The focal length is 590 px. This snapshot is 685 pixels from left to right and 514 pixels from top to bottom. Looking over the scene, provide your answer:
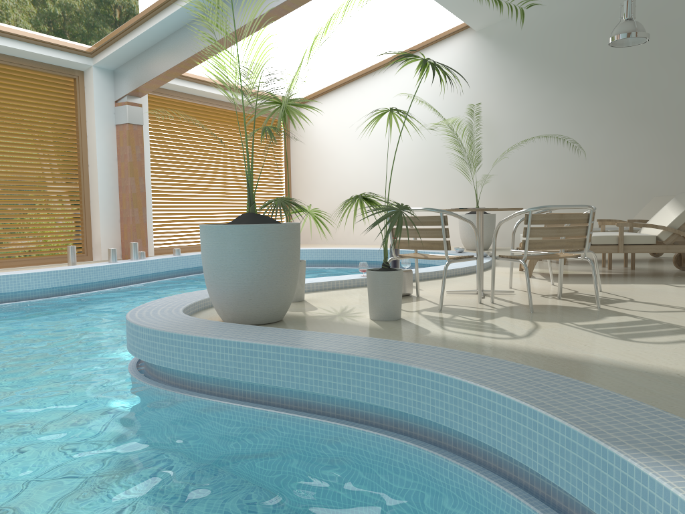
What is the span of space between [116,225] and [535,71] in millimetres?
7858

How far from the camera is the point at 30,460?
2.36 meters

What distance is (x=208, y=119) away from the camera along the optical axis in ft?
39.3

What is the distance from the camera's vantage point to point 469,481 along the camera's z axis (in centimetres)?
211

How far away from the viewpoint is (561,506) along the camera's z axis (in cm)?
192

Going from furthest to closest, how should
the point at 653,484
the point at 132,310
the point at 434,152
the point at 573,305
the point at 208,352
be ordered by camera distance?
the point at 434,152 → the point at 573,305 → the point at 132,310 → the point at 208,352 → the point at 653,484

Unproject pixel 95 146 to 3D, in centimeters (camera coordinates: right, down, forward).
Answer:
(-388, -174, 933)

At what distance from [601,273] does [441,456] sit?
4858mm

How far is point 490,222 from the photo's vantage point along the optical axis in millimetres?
10451

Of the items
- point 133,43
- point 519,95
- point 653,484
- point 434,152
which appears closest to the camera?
point 653,484

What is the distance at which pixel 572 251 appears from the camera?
193 inches

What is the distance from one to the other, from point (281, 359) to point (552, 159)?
9260mm

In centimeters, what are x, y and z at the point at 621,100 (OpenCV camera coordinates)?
(476, -268, 1014)

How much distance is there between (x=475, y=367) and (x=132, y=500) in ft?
4.42

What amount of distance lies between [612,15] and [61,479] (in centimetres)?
1092

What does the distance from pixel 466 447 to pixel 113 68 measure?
9.08 meters

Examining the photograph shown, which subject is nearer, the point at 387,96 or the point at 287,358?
the point at 287,358

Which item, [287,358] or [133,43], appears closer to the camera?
[287,358]

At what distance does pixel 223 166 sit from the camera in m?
12.4

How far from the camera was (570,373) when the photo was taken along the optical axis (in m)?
2.55

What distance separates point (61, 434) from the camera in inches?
104

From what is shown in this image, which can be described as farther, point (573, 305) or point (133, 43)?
point (133, 43)

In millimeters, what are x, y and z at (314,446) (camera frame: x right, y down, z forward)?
(-118, 784, 2461)
